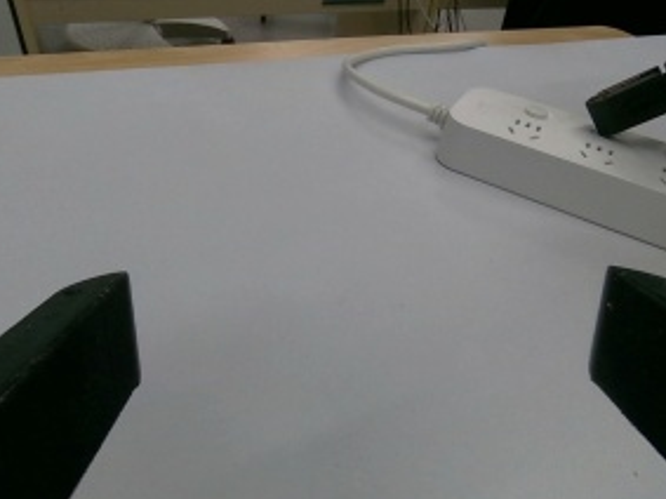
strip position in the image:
[636, 180]
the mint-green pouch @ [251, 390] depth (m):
not in the image
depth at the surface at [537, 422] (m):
0.19
